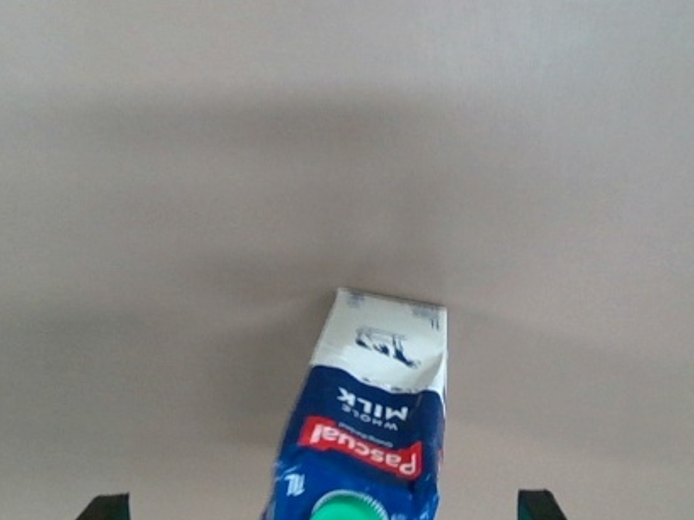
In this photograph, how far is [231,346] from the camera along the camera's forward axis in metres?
0.47

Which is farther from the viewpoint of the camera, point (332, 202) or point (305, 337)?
point (305, 337)

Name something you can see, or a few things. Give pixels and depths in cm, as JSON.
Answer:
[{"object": "milk", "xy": [356, 483], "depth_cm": 27.2}]

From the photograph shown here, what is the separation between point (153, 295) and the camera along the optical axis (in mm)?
465

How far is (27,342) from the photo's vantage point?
48.7 centimetres

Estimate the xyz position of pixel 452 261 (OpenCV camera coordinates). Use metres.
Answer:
(0.070, 0.001, 0.434)

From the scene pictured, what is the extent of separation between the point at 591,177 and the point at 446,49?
0.12 m

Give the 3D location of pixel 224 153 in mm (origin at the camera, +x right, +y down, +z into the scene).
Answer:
(-80, -69, 429)

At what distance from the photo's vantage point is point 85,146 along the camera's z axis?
43.8 cm

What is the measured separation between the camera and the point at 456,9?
1.273 feet

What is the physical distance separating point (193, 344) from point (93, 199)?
0.12 meters

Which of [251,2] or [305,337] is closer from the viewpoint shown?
[251,2]

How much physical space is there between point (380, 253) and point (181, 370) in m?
0.17

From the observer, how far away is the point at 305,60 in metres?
0.41

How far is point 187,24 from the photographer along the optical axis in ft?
1.34

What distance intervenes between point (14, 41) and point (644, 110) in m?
0.40

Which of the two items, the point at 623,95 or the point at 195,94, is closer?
the point at 623,95

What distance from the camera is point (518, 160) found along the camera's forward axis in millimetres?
409
